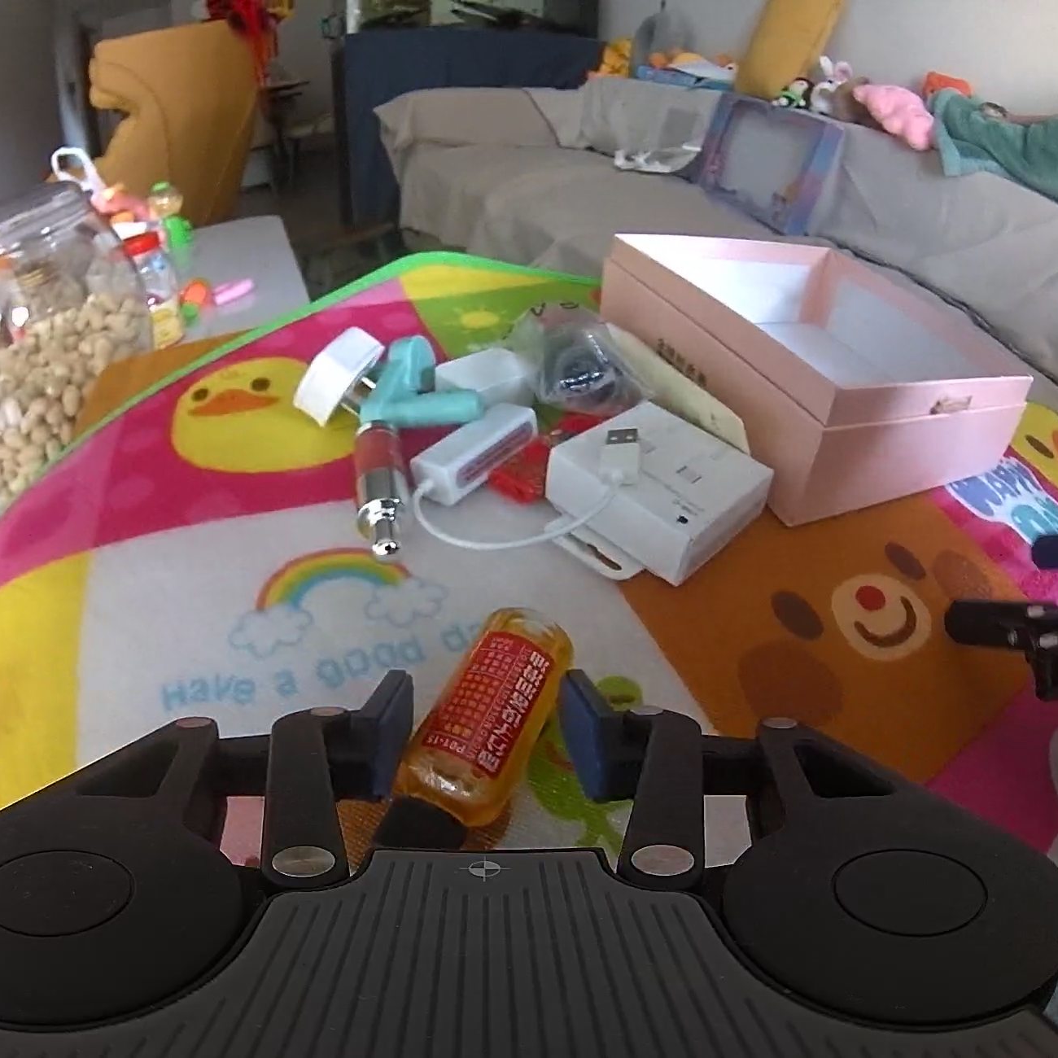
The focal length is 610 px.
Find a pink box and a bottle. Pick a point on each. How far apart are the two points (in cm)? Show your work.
Pink box: pixel (862, 391), depth ≈ 19.8 cm
Bottle: pixel (464, 762), depth ≈ 13.8 cm
Difference across the image ≈ 18.8 cm
Depth difference = 19.8 − 13.8 = 6.0 cm
Distance = √(difference across the image² + depth difference²) = √(18.8² + 6.0²) = 19.7 cm
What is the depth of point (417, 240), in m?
1.663
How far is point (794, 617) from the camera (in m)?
0.204
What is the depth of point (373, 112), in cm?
171.0
